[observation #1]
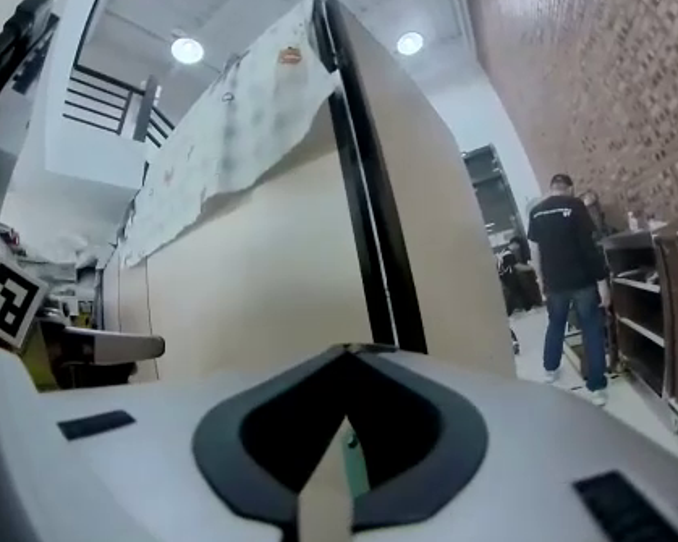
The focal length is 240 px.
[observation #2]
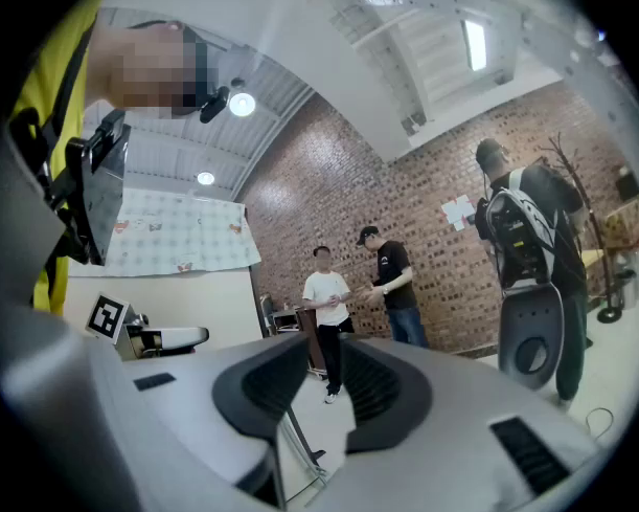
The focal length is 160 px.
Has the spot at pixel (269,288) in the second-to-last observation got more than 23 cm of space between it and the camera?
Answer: Yes.
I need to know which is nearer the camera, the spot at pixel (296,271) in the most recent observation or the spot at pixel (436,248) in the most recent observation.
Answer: The spot at pixel (436,248) in the most recent observation.
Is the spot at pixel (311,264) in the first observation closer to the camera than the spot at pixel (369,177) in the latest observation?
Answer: Yes.
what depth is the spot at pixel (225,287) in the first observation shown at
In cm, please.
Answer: 44.9 cm.
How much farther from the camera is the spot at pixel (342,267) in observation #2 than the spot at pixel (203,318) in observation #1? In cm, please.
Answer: 167.2 cm.
